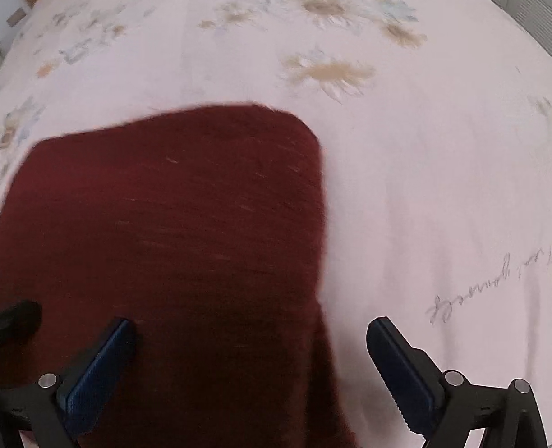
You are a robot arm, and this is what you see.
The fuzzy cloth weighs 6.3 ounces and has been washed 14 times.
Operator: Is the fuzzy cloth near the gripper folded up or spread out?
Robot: Folded
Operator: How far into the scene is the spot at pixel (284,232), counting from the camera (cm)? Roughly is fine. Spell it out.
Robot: Thirteen centimetres.
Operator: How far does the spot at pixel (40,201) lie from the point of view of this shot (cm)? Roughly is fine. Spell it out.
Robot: Fourteen centimetres.
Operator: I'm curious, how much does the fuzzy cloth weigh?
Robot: 6.3 ounces
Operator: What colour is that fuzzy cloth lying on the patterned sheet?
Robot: The fuzzy cloth is dark maroon.
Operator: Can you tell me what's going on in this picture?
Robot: A gripper is reaching in from the bottom of the view, with a piece of fuzzy cloth by its fingers. The cloth lies on a sheet decorated with flowers and some handwriting-style lettering.
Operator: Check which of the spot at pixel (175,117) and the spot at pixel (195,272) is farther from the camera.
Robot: The spot at pixel (175,117).
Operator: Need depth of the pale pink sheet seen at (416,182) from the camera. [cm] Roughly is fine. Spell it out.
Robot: Eighteen centimetres.
